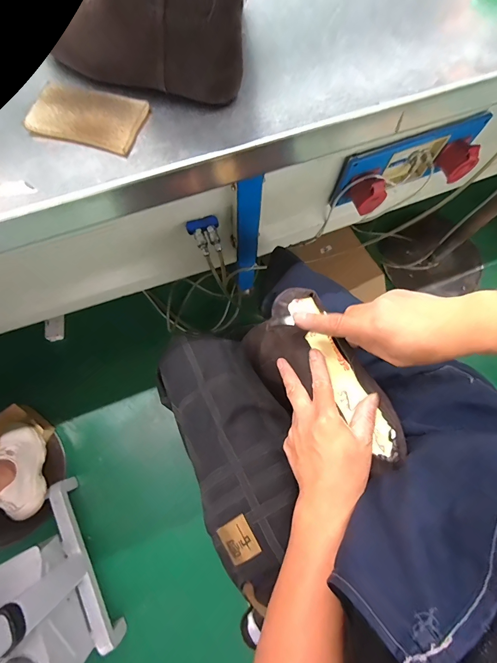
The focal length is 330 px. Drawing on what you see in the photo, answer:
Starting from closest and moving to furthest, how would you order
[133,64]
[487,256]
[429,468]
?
1. [429,468]
2. [133,64]
3. [487,256]

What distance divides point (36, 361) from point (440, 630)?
3.560ft

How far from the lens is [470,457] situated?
28.2cm

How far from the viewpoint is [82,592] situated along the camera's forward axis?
75.4 centimetres

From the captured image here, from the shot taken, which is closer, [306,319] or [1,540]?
[306,319]

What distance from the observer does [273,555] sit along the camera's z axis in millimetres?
376

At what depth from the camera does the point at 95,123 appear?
359 mm

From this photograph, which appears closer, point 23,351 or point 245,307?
point 245,307

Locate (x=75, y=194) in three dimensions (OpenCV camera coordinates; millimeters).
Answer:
(-177, -139, 341)

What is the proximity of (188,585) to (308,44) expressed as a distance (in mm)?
1496

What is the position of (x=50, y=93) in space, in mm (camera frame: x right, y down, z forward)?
(-219, -263, 369)

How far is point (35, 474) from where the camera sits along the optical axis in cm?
79.3

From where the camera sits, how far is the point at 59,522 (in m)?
0.80

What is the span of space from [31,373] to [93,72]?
2.810ft

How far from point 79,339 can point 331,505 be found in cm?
96.9

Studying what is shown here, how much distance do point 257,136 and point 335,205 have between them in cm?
52.0

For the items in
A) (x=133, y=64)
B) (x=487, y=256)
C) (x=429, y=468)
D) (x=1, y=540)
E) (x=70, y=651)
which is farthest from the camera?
(x=487, y=256)

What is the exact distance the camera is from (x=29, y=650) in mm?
594

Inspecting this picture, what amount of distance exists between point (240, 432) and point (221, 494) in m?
0.08

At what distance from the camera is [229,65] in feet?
1.09

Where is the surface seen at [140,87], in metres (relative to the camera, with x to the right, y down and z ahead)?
(-0.122, -0.275, 0.376)

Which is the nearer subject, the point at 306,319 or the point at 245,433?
the point at 306,319

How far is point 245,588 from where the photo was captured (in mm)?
391
